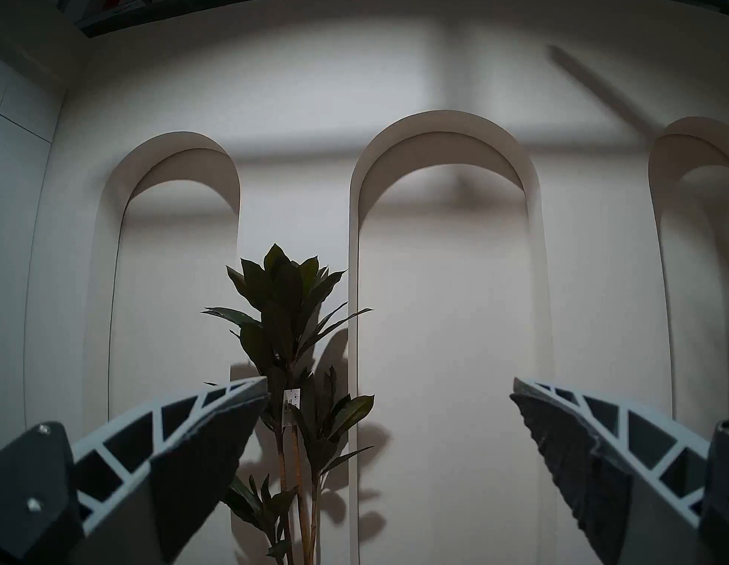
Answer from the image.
**How far away from the viewer does the spot at pixel (94,116) sit? No need to be exact. Spell it out.**
One hundred eighty-two centimetres

**How far away from the viewer does the wall at (389,386) sit? No need to be exact. Spell it out.**
One hundred fifty-eight centimetres

**How far away from the viewer does the spot at pixel (225,36) sit? No need to be exact. Spell it out.**
One hundred seventy-seven centimetres

**How far away from the viewer does the spot at pixel (494,380) sit? No need to be exact. Spell it out.**
One hundred fifty-one centimetres

**How far away from the viewer does the spot at pixel (398,141) sit? No need to be exact. Spell it out.**
One hundred seventy-two centimetres

**How far away from the viewer does the spot at pixel (117,55) sit? No need to be exact. Spell it out.**
One hundred eighty-eight centimetres

**Is the spot at pixel (293,71) out past 110 centimetres from the camera?**
Yes

**How far is it from the wall at (389,386) over to the spot at pixel (94,116)? No need to be exact. Spell it out.**
Two hundred eleven centimetres

